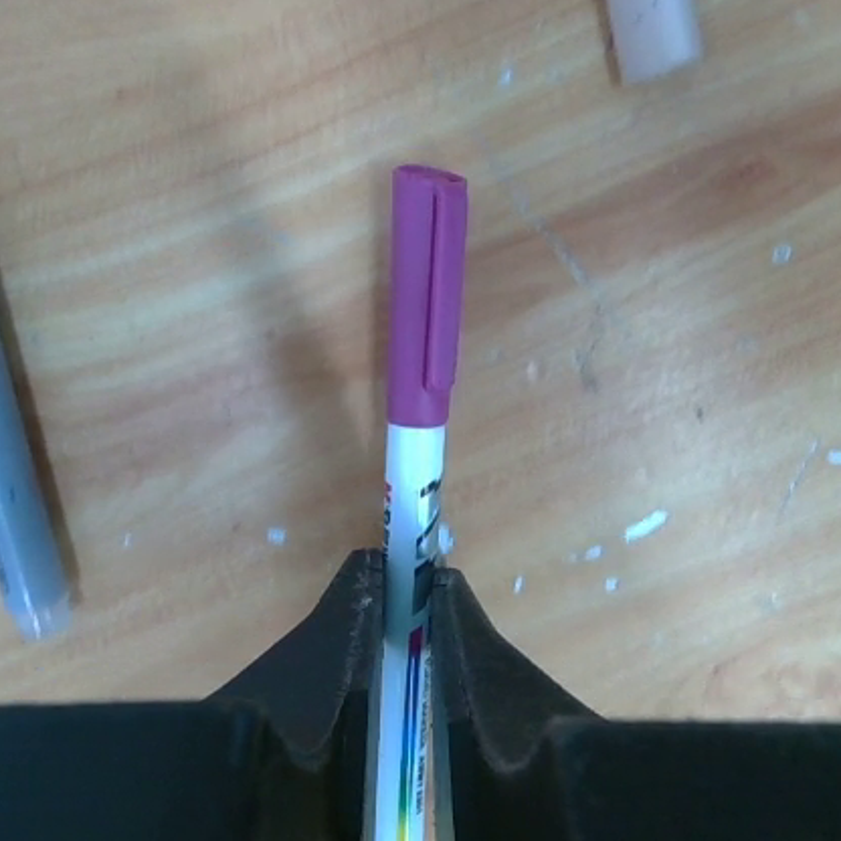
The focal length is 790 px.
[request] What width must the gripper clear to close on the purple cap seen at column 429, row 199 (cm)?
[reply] 1.1 cm
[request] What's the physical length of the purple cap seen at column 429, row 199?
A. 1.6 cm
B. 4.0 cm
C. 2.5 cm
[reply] B
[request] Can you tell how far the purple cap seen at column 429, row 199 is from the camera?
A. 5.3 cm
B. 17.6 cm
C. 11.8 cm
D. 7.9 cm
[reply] C
